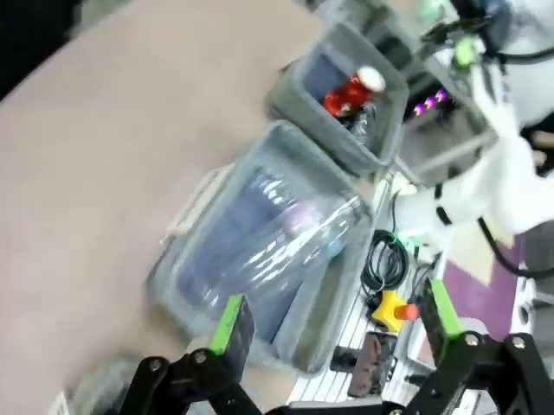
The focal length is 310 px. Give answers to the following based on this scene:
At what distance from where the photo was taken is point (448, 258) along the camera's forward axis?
0.815 m

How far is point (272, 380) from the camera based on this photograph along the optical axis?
0.404m

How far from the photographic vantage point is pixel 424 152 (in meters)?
2.327

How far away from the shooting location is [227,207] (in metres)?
0.426

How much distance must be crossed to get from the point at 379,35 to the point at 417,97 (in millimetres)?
708

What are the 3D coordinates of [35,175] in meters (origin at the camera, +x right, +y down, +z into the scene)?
(-0.312, -0.048, 0.320)

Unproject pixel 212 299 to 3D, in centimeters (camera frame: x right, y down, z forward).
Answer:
(-8.2, 11.2, 38.5)

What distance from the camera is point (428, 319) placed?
0.118m

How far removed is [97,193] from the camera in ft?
1.176

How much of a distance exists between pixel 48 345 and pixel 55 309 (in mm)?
46

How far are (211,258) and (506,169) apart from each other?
0.589 meters

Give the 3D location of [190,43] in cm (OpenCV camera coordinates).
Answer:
(-15.3, -29.7, 48.4)

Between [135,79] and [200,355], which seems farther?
[135,79]

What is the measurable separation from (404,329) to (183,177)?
2.179 feet

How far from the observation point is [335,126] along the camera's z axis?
47.3 cm

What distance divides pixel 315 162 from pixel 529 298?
4.271 ft

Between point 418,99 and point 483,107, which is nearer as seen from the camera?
point 483,107

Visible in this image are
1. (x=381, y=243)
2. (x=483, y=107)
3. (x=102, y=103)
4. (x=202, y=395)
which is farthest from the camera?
(x=483, y=107)

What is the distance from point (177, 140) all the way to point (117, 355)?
0.998 feet

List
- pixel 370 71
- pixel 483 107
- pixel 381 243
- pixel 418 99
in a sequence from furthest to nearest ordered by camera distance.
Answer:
pixel 418 99
pixel 483 107
pixel 381 243
pixel 370 71

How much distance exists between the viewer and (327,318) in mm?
401

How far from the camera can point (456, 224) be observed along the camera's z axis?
2.210 feet
